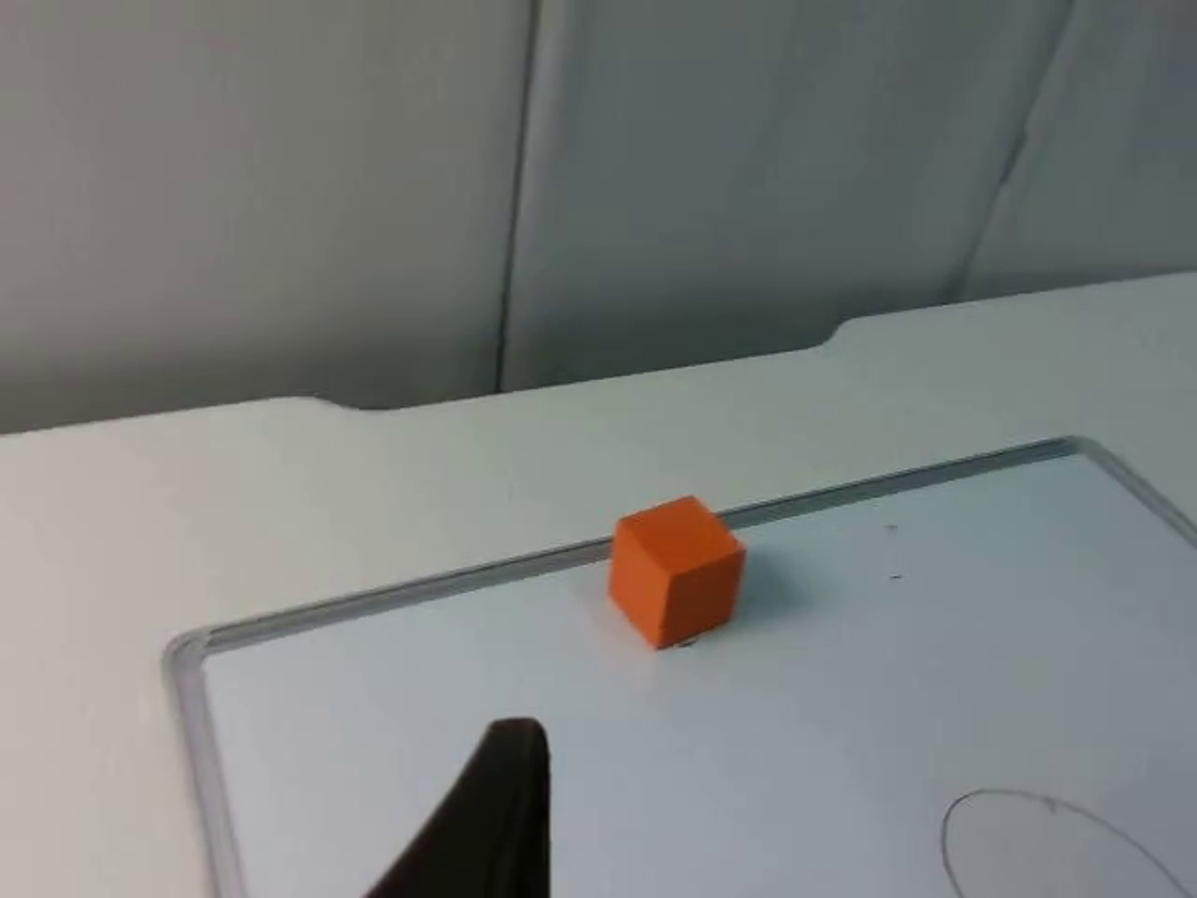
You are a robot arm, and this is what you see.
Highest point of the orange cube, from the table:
2.4 inches
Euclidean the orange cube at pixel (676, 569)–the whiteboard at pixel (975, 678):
6.8 inches
